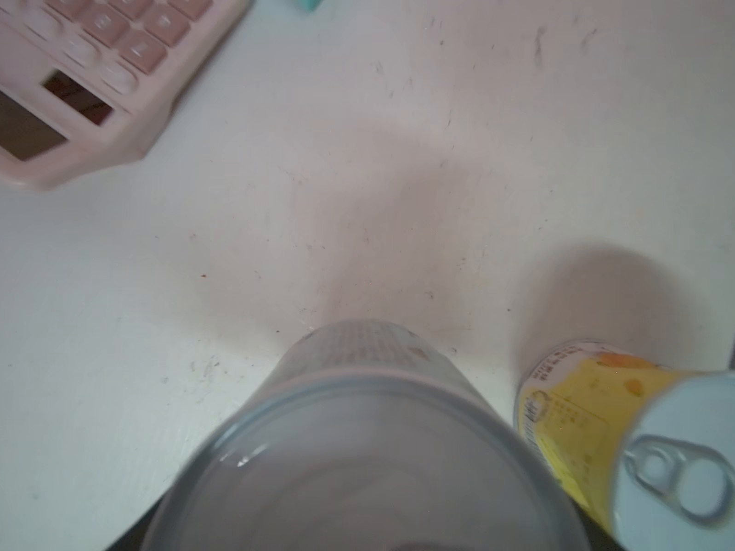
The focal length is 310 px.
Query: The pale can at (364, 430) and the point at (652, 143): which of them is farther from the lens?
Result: The more distant is the point at (652, 143).
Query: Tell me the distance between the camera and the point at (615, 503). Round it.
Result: It's roughly 4 in from the lens.
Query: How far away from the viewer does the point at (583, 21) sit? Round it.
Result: 7 in.
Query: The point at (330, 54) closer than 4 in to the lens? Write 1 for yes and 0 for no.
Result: 0
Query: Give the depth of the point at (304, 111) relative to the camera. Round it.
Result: Close to 6 in.
